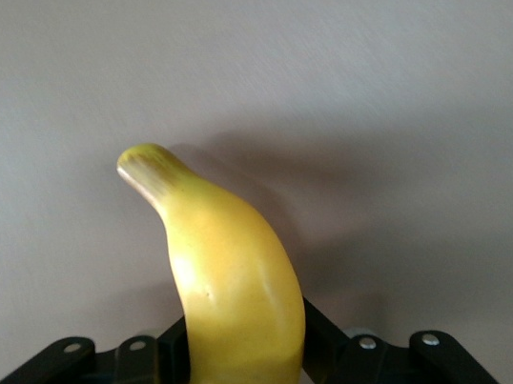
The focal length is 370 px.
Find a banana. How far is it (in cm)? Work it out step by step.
Pixel: (232, 268)
Edges: (176, 282), (283, 248)
Apparent span = sqrt((283 - 176)**2 + (282 - 248)**2) = 112 px
Real span ~ 3.3 cm
Distance = focal length * real span / apparent span = 370 * 3.3 / 112 = 10.9 cm
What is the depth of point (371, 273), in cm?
15.3
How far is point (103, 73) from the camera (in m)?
0.148
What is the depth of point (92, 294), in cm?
16.5
